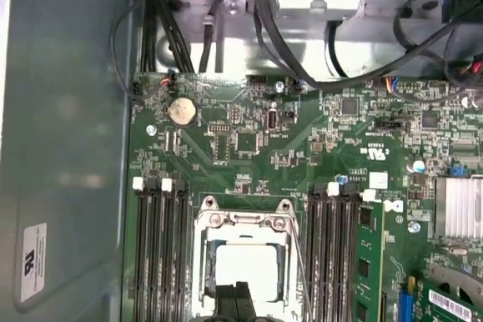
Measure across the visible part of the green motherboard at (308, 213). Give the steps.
Real size: about 22.8 cm
Edges: (127, 207), (449, 219)
Size in pixels = sqrt((449 - 127)^2 + (219 - 207)^2) = 322 px
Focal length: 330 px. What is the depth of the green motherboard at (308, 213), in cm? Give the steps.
Depth = focal length * real size / size in pixels = 330 * 22.8 / 322 = 23.4 cm
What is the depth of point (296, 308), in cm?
23.7
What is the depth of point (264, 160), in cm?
24.4
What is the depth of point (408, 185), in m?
0.238
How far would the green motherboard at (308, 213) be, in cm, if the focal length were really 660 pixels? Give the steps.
Depth = focal length * real size / size in pixels = 660 * 22.8 / 322 = 46.7 cm
